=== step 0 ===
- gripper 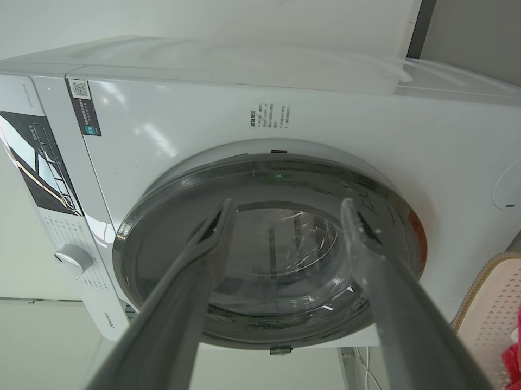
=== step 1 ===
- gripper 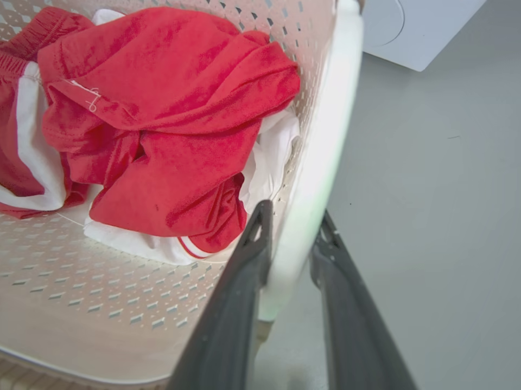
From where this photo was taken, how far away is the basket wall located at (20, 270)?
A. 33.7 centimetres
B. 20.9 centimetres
B. 20.9 centimetres
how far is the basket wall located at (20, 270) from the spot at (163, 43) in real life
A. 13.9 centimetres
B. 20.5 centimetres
B. 20.5 centimetres
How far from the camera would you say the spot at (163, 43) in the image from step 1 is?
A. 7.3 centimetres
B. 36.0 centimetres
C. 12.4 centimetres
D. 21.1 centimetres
D. 21.1 centimetres
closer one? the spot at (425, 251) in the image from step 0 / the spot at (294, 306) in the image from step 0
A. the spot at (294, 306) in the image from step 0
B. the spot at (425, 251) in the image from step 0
B. the spot at (425, 251) in the image from step 0
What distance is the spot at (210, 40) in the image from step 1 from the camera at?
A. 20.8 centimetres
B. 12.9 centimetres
A. 20.8 centimetres
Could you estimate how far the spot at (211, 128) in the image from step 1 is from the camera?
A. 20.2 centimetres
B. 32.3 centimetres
A. 20.2 centimetres
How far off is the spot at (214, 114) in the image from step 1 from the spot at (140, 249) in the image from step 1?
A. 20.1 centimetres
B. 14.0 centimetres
B. 14.0 centimetres
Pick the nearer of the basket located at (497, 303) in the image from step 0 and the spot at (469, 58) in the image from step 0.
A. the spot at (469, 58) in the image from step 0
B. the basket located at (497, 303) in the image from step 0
B. the basket located at (497, 303) in the image from step 0
